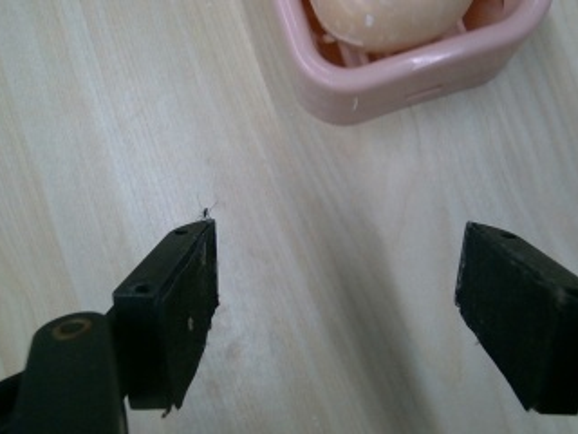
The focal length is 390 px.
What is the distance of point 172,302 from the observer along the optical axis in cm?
7.0

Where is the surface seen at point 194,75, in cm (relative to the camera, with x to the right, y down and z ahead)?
(-3.9, -5.8, 16.2)

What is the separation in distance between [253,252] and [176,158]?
0.05 meters

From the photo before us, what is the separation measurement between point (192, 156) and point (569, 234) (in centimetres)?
15.0

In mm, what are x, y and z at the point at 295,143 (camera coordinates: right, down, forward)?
(3, -29, 157)

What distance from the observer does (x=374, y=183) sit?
153mm

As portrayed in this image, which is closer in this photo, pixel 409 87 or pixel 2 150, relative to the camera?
pixel 409 87

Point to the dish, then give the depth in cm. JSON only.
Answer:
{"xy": [387, 85], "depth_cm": 12.4}

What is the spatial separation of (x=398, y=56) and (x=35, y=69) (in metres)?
0.15

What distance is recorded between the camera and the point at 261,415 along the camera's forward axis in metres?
0.16

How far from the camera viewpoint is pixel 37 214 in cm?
16.8

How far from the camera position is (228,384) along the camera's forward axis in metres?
0.16

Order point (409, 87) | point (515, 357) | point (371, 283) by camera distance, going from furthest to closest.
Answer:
point (371, 283)
point (409, 87)
point (515, 357)

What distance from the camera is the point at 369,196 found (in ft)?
0.50

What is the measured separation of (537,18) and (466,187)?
0.194 feet

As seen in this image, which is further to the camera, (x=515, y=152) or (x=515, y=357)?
(x=515, y=152)

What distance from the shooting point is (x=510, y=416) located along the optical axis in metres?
0.15

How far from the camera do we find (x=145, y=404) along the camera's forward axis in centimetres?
7.0

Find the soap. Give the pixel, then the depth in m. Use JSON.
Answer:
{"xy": [387, 20], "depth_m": 0.117}
